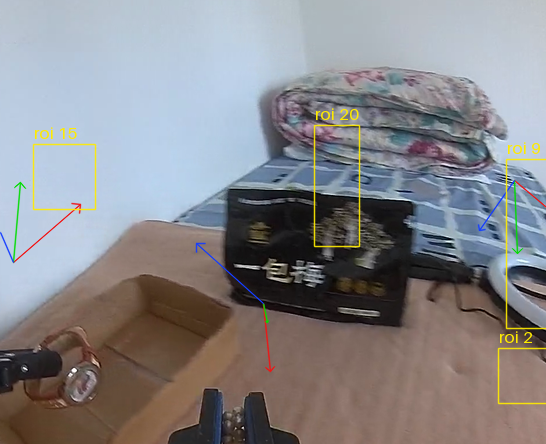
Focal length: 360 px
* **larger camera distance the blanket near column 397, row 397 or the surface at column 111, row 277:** the surface at column 111, row 277
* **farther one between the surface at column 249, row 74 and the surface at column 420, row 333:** the surface at column 249, row 74
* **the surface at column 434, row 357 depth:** 36.0 cm
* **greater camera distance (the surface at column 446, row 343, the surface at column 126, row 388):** the surface at column 446, row 343
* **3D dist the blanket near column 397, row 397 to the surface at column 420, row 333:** 11.1 cm
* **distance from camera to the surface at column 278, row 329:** 42.1 cm
